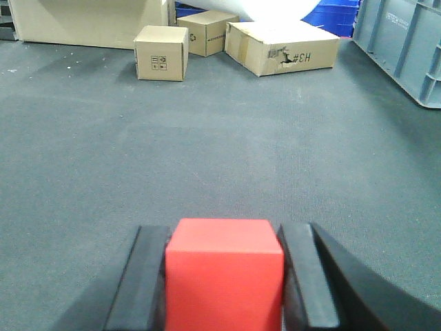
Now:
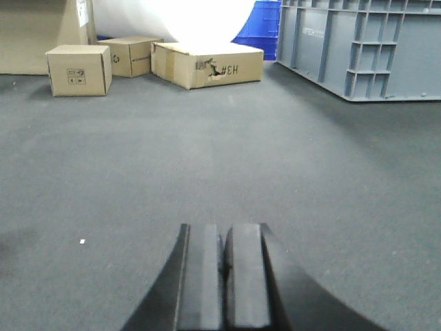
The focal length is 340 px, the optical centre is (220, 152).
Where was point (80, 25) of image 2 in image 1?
[162, 3]
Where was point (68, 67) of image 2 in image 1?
[152, 54]
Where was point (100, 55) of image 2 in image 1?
[181, 44]
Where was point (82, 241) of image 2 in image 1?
hidden
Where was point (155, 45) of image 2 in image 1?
[230, 26]
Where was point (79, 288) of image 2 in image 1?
hidden
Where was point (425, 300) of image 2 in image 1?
out of view
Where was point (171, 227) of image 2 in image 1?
hidden
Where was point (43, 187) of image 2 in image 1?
[137, 187]
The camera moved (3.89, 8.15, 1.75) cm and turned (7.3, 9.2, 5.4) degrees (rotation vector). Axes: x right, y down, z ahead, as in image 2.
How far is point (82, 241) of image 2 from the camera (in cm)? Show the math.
In image 1: hidden, so can't triangulate
Depth by eye: about 34.8 cm
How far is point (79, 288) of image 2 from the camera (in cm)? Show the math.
In image 1: hidden, so can't triangulate
Depth by eye: about 29.2 cm
